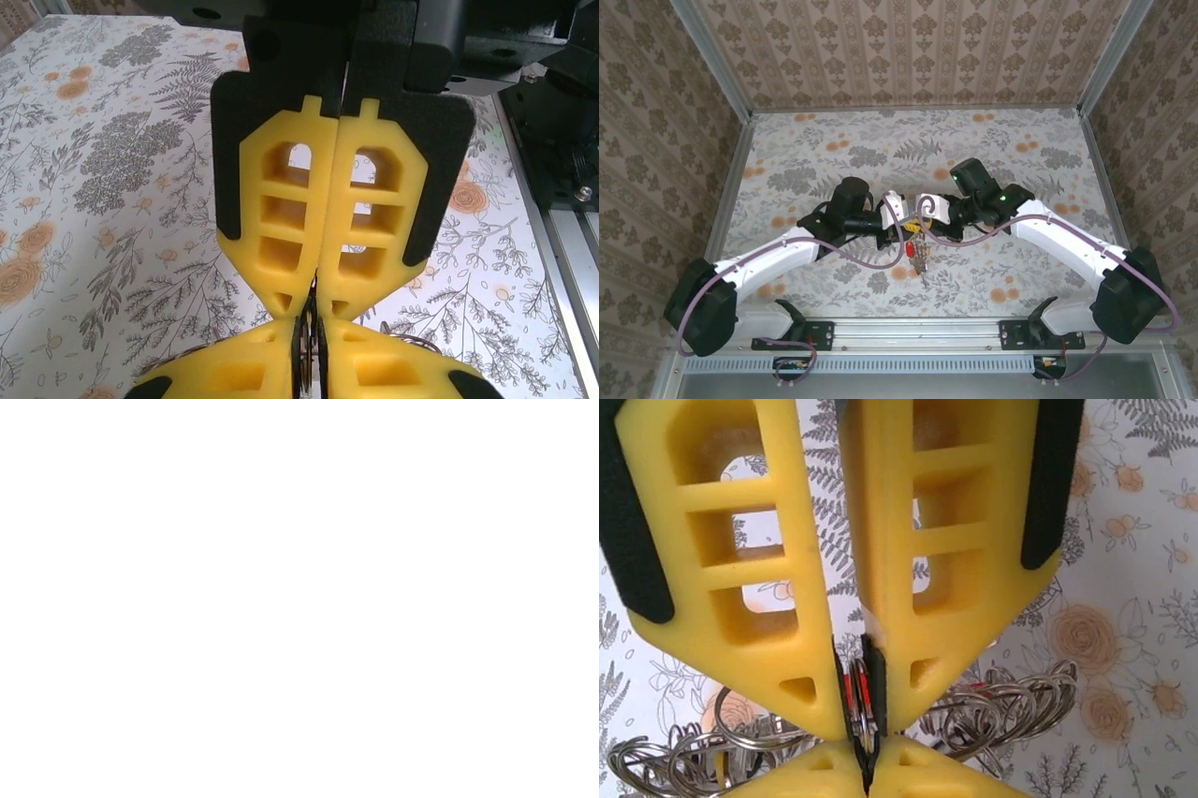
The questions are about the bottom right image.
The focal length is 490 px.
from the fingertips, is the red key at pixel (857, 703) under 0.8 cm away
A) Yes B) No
B) No

